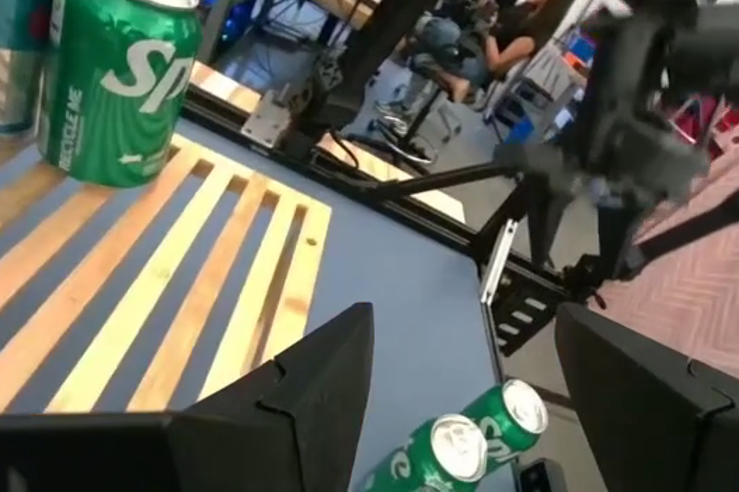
> Looking at this shot, is the silver-and-blue can located at (18, 30) on the right side of the fingertips? Answer yes or no.
No
> Would the gripper fingertips undershoot the green can located at (125, 30) given a forward move of 9 inches? Answer yes or no.
No
> Is the gripper positioned right of where the green can located at (125, 30) is? Answer yes or no.
Yes
> In the camera frame, which vertical direction should the end effector take to reach the silver-and-blue can located at (18, 30): down or up?
Up
